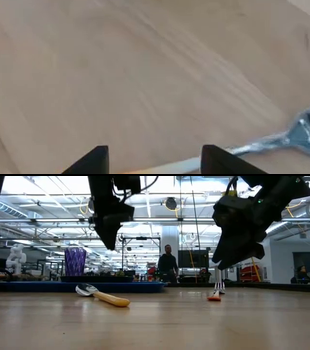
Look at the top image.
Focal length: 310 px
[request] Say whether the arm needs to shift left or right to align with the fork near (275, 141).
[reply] Aligning the TCP with the fork near (275, 141) requires a shift to the right.
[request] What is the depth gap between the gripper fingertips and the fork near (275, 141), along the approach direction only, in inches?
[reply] The gripper's remaining advance to be level with the fork near (275, 141) is 1.7 inches.
